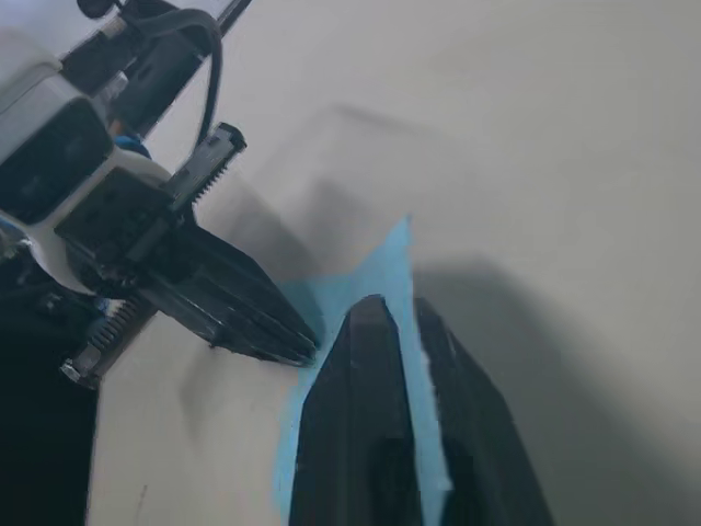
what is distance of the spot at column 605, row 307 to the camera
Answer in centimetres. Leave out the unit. 9.2
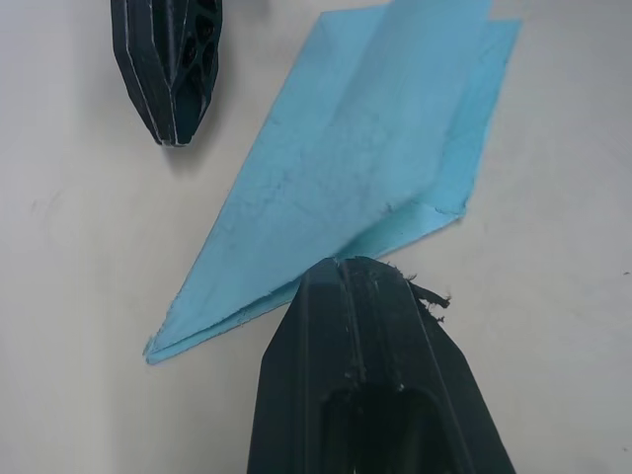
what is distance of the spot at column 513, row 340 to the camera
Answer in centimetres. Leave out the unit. 9.7
